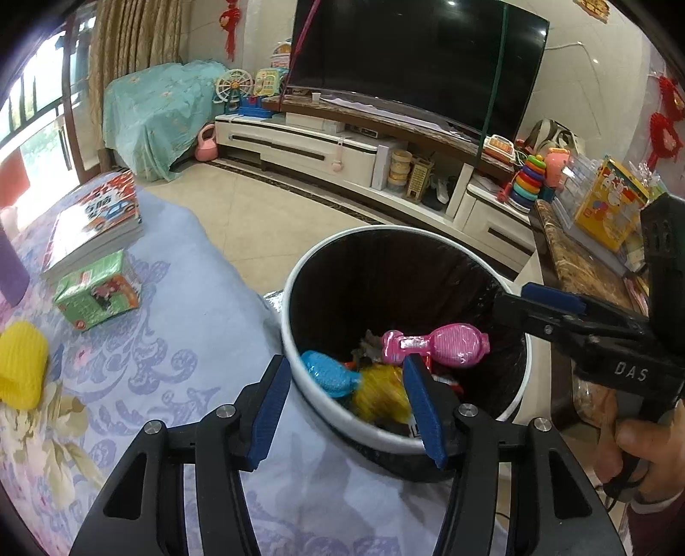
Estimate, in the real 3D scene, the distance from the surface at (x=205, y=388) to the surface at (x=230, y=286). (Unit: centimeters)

9.3 centimeters

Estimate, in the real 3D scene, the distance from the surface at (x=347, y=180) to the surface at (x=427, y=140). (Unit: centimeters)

39.1 centimeters

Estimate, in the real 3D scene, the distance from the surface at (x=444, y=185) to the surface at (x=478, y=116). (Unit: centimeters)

35.0 centimeters

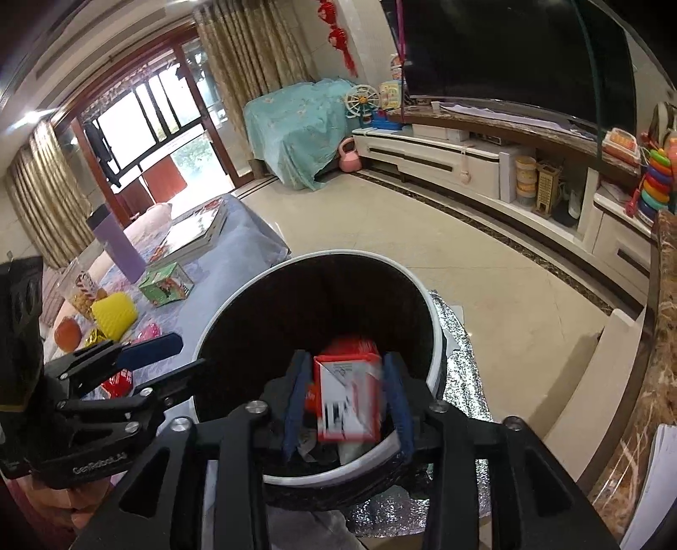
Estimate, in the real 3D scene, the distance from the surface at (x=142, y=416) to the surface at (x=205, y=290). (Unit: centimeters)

23.8 centimeters

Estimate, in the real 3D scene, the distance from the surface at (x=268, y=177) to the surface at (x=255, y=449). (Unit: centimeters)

246.5 centimeters

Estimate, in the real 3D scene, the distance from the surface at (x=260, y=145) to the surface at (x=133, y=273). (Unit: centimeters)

182.5 centimeters

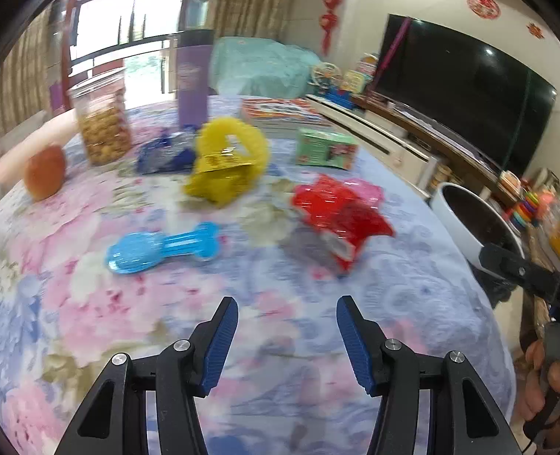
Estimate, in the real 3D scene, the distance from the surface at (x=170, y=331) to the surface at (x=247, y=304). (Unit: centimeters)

5.7 centimeters

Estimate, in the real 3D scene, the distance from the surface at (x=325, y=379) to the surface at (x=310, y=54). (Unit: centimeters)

210.6 centimeters

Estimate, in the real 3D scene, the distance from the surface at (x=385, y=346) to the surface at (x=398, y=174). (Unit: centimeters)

127.3 centimeters

